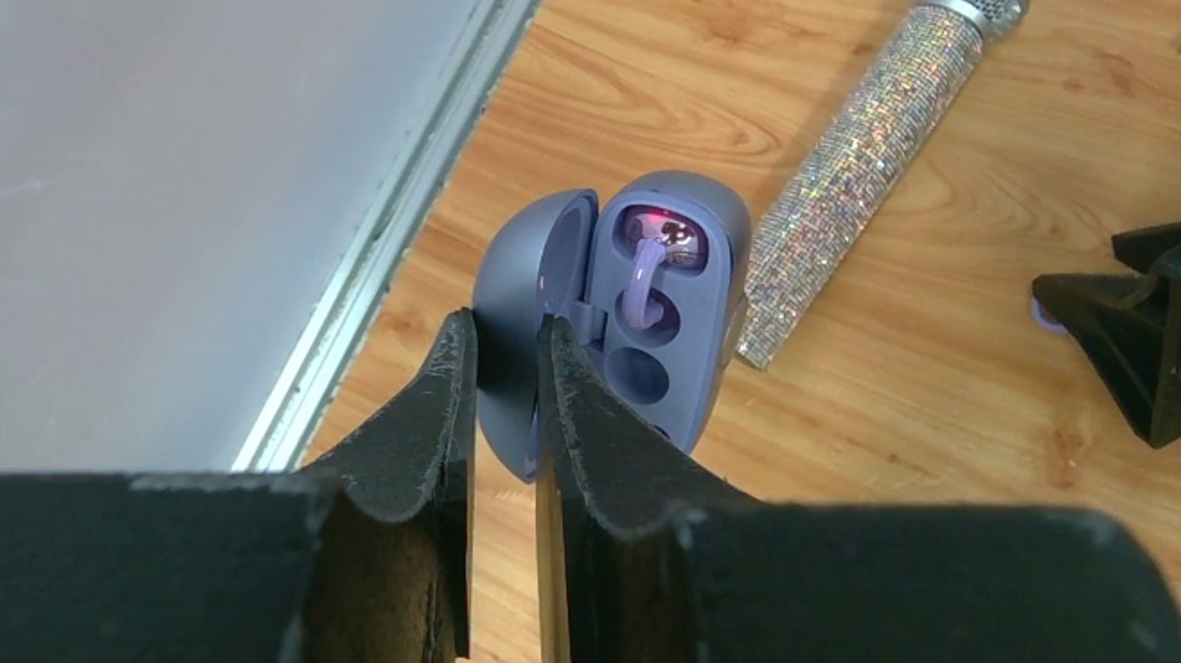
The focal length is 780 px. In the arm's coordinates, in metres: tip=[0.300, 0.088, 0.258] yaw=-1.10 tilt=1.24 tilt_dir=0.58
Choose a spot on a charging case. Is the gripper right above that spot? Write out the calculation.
Charging case: at (642, 318)
Where the gripper would land: (650, 440)
Gap right in the picture ~ 0.026 m
Gap up in the picture ~ 0.002 m
Picture right, in the arm's axes = (cos(yaw), sin(yaw)) = (cos(-1.10), sin(-1.10)) = (0.454, -0.891)
Picture up, in the arm's axes = (-sin(yaw), cos(yaw)) = (0.891, 0.454)
Move = gap right * picture right + gap up * picture up = 0.026 * (0.454, -0.891) + 0.002 * (0.891, 0.454) = (0.014, -0.022) m
Target = tip + move = (0.300, 0.088) + (0.014, -0.022) = (0.314, 0.066) m
Length of the move = sqrt(0.014**2 + (-0.022)**2) = 0.026 m
Lined up (within 0.02 m)? 0.026 >= 0.02, so no
